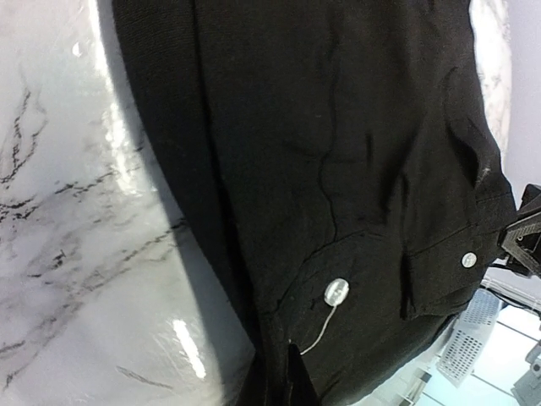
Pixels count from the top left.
By my estimate, the spot at 117,352 is 7.7 centimetres from the camera.
Seen from the camera, the spot at 303,294 lies at a depth of 11.2 centimetres.
distance from the spot at 452,253 to the spot at 263,129 is roughly 18.0 centimetres
In this image, the depth of the spot at 350,213 is roughly 12.3 centimetres.
From where the picture was taken, the spot at 452,253 is about 18.4 centimetres away.
The estimated depth of the spot at 263,129 from the camera is 8.1 centimetres.
Of the spot at 142,30 and the spot at 367,22, the camera is closer to the spot at 142,30.
